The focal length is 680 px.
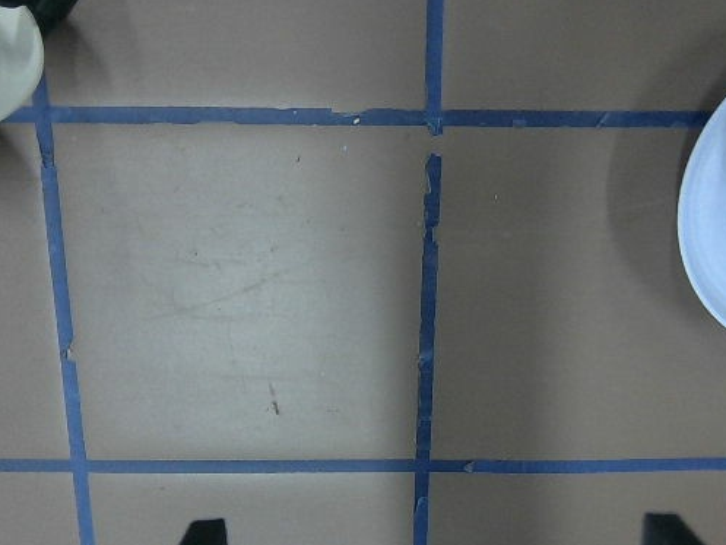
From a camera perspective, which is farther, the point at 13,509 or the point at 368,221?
the point at 13,509

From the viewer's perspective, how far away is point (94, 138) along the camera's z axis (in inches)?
16.61

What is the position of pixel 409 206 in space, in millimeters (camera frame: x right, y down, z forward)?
(30, -42, 431)

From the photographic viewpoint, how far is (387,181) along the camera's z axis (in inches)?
16.82

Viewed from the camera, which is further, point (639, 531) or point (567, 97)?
point (639, 531)

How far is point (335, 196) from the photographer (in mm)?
430

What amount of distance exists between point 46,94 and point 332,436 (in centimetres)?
28.5

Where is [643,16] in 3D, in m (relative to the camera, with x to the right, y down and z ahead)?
(0.167, -0.153, 0.402)

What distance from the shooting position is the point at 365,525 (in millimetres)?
488

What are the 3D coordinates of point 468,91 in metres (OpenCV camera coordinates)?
(0.064, -0.111, 0.413)

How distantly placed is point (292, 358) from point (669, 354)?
0.841 feet

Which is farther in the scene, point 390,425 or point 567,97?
point 390,425

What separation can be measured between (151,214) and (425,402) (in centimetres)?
22.1

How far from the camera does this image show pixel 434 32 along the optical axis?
405mm

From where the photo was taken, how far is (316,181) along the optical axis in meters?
0.428

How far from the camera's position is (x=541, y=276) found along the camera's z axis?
442 mm

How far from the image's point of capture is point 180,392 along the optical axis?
1.520ft

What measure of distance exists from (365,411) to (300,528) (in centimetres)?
10.4

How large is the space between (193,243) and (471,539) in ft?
0.953

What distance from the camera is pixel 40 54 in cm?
36.6

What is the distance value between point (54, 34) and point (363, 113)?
0.618ft
